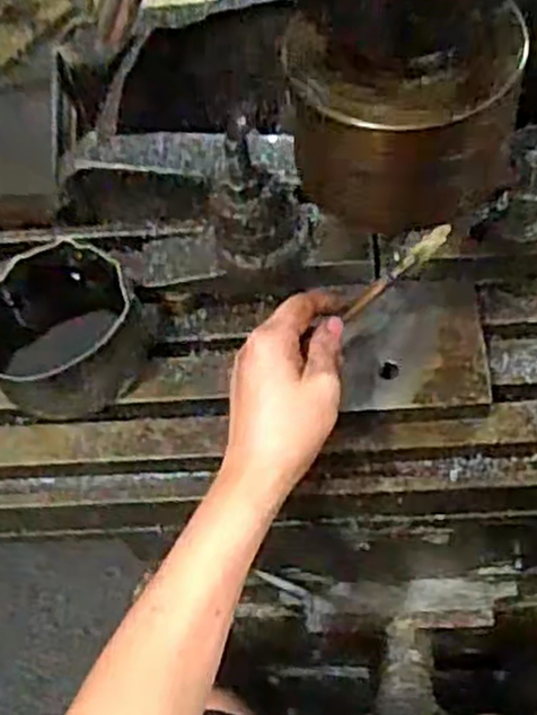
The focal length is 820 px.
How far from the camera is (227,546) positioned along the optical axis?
415 millimetres

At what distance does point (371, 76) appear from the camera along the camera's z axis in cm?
42.7

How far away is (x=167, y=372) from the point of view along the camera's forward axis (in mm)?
589

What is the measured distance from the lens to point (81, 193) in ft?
2.340

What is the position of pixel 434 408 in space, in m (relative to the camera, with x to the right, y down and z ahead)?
(0.108, 0.035, 0.529)

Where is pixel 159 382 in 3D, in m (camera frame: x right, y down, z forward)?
(-0.075, 0.021, 0.585)

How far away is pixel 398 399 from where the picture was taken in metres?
0.534

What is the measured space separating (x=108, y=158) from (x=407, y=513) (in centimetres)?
36.9

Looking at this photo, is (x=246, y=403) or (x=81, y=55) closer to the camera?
(x=246, y=403)

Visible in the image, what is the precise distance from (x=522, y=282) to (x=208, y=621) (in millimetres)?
342

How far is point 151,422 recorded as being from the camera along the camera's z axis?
0.562 metres

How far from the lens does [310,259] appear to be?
57.4cm

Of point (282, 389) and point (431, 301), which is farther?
point (431, 301)

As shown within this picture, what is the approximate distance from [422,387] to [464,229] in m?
0.118

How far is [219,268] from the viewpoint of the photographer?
582 mm

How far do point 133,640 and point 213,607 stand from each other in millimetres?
44

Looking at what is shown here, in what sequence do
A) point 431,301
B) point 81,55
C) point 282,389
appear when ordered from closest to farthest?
point 282,389
point 431,301
point 81,55

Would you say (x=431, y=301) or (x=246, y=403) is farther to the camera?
(x=431, y=301)

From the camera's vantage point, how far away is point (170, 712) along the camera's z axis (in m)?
0.373

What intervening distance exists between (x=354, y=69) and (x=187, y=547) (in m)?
0.254

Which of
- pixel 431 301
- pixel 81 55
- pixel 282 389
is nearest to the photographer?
pixel 282 389

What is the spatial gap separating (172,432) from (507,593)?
0.305 metres

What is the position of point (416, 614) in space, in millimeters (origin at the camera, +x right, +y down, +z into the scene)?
(120, 207, 636)
